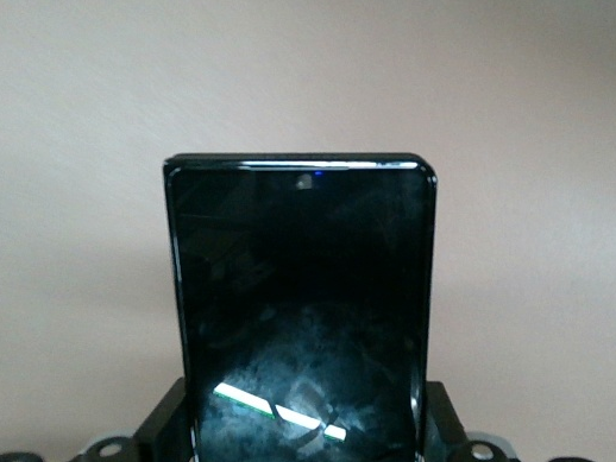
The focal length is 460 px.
[request] Along the viewing direction, how far away is the slab phone at 302,326?
A. 1.8 inches
B. 3.0 inches
C. 5.0 inches
[reply] C
[request] I want the one farther from the camera, point 60,449 or point 228,423.
A. point 228,423
B. point 60,449
[reply] B
[request] Estimate the true distance between point 38,82 and the slab phone at 302,326.
A. 16.6 inches
B. 8.6 inches
[reply] B
[request] Judge whether point 38,82 lies more than 5 inches away from the camera.
A. Yes
B. No
[reply] A
[request] If I drew a straight line from point 174,119 to point 60,449, how long would it be?
A. 15.9 inches
B. 67.0 inches
C. 32.7 inches
D. 7.8 inches
[reply] D
[request] From where this photo was taken, how far away is point 174,119?
A. 10.5 inches
B. 19.1 inches
C. 5.8 inches
[reply] A
[request] Is point 287,234 or is point 460,366 the farther one from the camera?
A. point 460,366
B. point 287,234
[reply] A
